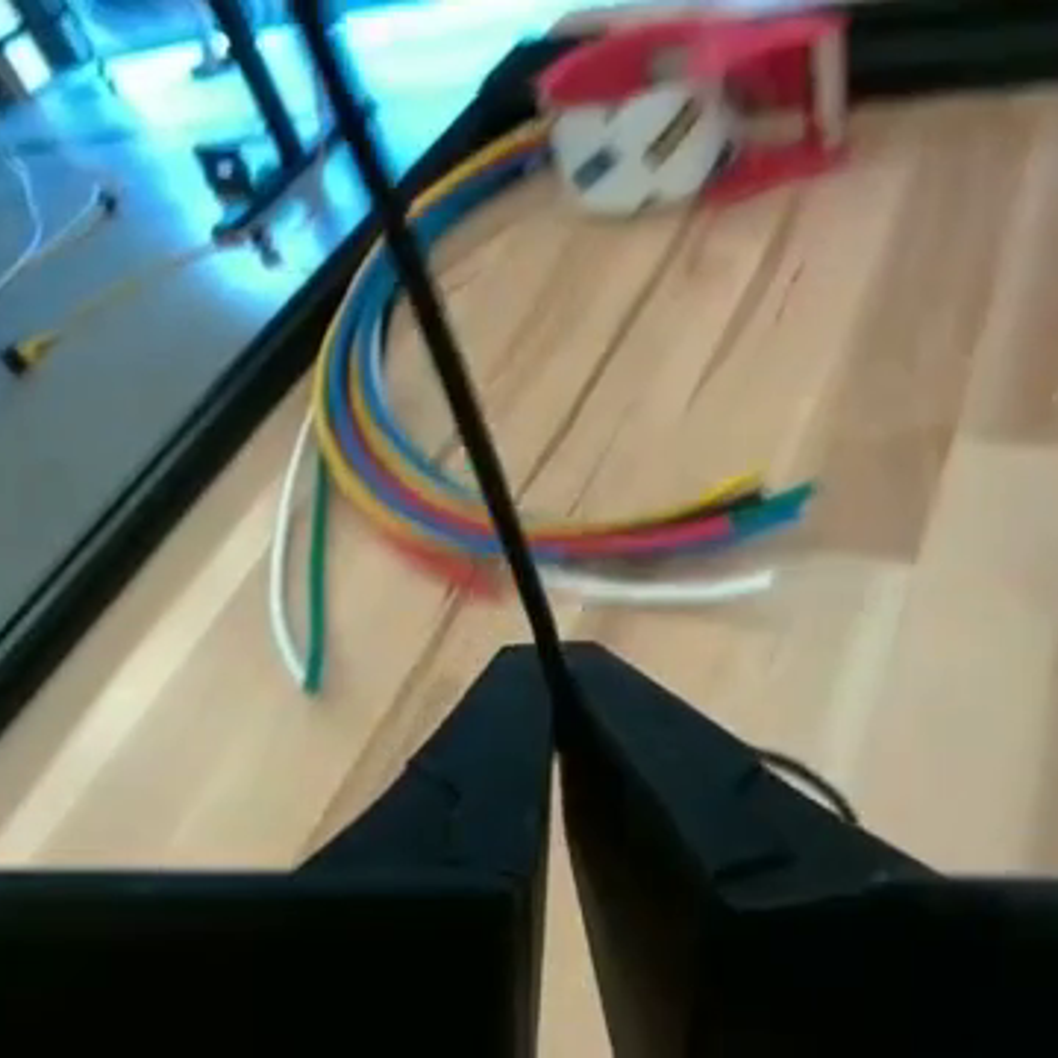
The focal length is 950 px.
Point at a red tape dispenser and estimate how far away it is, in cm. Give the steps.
Pixel: (692, 104)
Edges: (549, 129), (844, 93)
Apparent span = √((844 - 549)² + (129 - 93)²) = 297 px
Real span ≈ 12.5 cm
Depth = focal length × real span / apparent span = 950 × 12.5 / 297 = 40.0 cm
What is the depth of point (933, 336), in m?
0.324
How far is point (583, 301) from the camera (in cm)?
40.9
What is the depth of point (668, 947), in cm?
6.5
